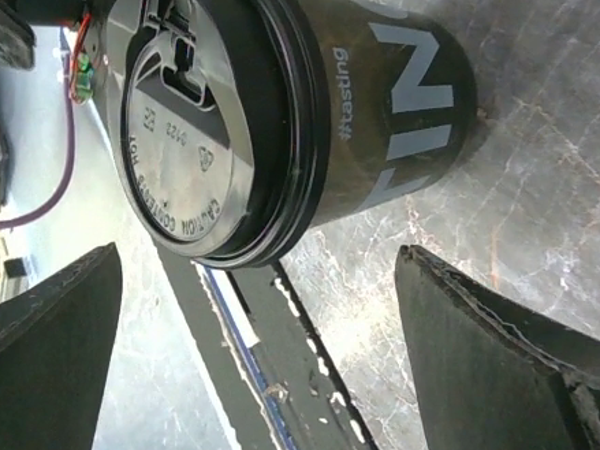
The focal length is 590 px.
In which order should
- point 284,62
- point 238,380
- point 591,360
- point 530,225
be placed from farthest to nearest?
point 238,380
point 530,225
point 284,62
point 591,360

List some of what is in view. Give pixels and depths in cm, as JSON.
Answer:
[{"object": "lidded black cup", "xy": [371, 121], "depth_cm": 15.8}]

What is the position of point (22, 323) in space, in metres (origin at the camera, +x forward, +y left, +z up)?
(0.091, 0.044, -0.015)

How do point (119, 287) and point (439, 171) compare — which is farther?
point (439, 171)

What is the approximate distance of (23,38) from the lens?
141mm

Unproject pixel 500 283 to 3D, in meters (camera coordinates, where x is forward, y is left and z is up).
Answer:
(0.214, -0.070, -0.020)

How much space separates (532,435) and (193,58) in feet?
0.380

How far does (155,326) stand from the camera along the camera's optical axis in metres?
0.457

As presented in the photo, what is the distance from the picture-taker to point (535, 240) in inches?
7.90

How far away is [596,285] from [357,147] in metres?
0.091

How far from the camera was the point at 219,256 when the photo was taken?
167 mm

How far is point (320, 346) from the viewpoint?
302 millimetres

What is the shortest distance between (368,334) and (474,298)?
0.169 metres

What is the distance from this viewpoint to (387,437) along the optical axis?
273 mm

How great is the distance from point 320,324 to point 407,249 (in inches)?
6.40

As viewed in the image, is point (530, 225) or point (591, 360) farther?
point (530, 225)

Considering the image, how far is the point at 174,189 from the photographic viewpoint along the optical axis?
0.170 metres

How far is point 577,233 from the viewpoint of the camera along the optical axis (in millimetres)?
189
